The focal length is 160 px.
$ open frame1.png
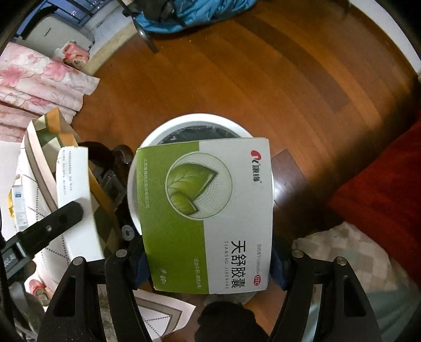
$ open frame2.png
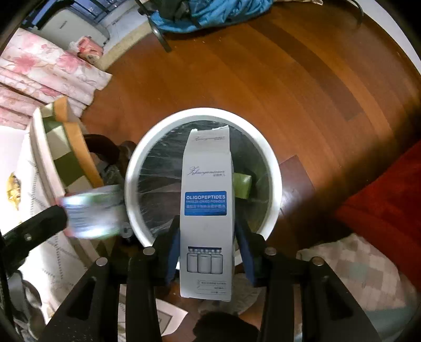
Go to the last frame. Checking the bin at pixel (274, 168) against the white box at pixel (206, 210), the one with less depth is the white box.
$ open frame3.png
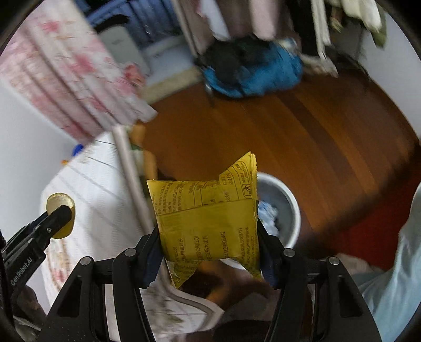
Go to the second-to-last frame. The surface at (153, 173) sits 29.9 cm from the camera.
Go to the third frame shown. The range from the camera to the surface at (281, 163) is 68.6 cm.
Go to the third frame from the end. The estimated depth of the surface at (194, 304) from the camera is 53.2 cm.
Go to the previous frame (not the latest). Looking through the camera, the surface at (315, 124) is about 40.8 cm away.
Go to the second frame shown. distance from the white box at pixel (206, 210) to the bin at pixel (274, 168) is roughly 12.9 cm
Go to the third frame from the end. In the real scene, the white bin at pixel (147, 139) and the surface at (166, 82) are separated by 43.7 cm, point to point.
